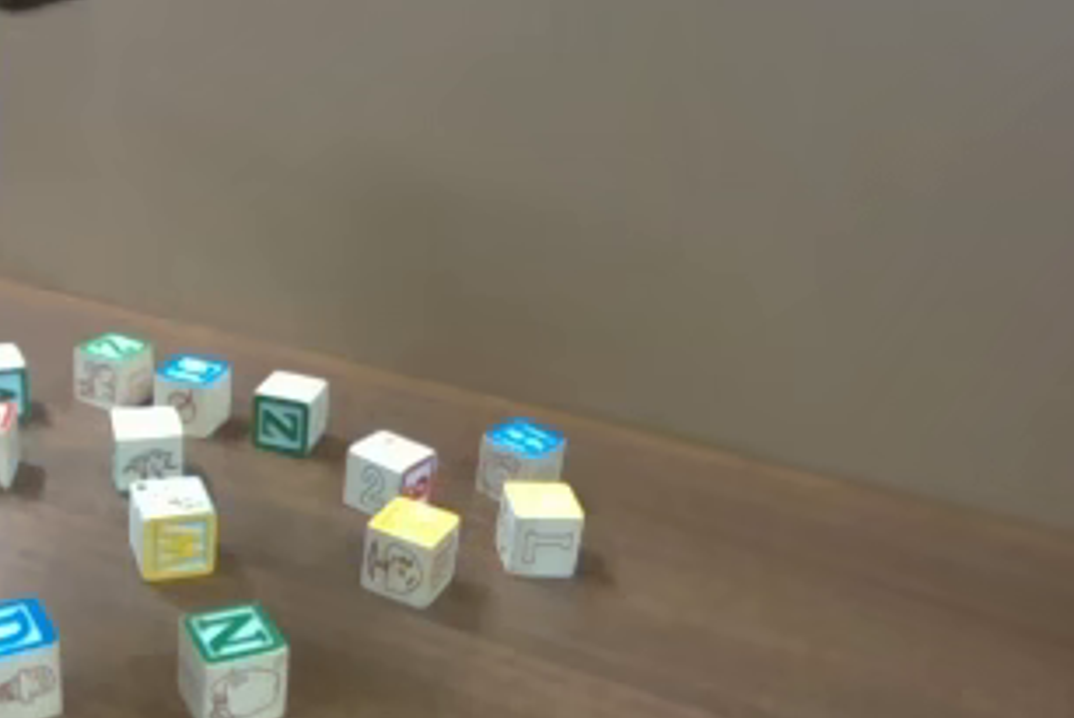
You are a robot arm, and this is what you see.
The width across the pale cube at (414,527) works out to 0.04 meters.
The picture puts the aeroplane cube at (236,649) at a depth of 0.37 meters.
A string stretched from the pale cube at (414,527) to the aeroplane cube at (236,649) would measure 0.11 meters.
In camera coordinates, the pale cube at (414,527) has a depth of 0.46 meters.
